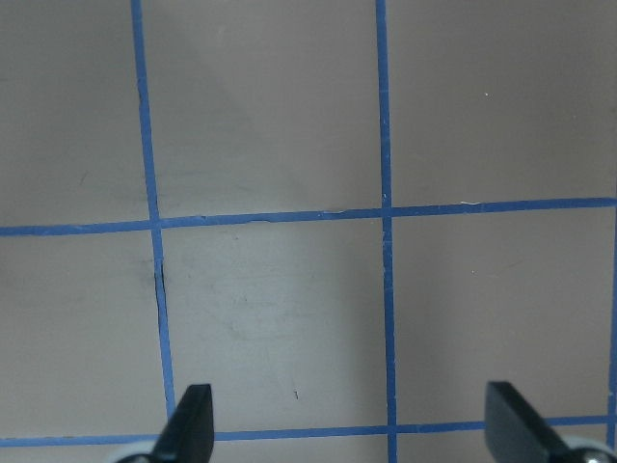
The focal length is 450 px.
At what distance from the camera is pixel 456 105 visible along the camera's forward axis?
44.6cm

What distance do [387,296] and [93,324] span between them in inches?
12.38

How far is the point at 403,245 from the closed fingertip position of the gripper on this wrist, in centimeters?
31.7

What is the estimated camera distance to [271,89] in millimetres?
445

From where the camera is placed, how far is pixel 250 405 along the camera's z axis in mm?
486

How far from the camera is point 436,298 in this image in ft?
1.541

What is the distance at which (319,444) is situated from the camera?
490 millimetres

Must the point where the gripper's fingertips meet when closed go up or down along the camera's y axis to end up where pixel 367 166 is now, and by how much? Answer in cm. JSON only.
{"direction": "up", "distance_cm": 12.4}

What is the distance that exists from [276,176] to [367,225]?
107 mm

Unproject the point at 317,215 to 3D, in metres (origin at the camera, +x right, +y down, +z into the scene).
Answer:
(0.005, -0.016, 0.460)

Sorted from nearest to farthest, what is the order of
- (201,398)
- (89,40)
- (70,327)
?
(201,398) → (89,40) → (70,327)

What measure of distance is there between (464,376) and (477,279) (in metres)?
0.107

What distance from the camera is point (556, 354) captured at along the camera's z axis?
0.476 metres

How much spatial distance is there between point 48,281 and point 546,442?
493mm

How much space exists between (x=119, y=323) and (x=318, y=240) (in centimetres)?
23.1

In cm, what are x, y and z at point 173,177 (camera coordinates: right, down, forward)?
(-14.3, -5.5, 45.7)

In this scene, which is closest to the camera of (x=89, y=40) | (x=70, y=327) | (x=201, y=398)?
(x=201, y=398)

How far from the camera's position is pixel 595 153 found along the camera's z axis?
45.0 cm

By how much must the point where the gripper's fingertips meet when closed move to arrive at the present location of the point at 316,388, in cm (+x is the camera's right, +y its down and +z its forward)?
(-0.7, 11.2, 32.2)

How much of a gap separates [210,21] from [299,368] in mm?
367

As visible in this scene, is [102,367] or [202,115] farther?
[102,367]

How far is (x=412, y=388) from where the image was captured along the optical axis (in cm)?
48.1

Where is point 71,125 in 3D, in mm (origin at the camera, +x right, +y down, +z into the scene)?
(-244, -106, 451)

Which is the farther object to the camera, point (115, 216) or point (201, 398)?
point (115, 216)

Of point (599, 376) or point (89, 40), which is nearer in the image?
point (89, 40)

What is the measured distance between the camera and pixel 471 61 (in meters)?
0.441

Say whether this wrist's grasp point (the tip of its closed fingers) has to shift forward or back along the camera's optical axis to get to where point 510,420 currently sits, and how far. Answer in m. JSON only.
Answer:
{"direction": "back", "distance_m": 0.034}
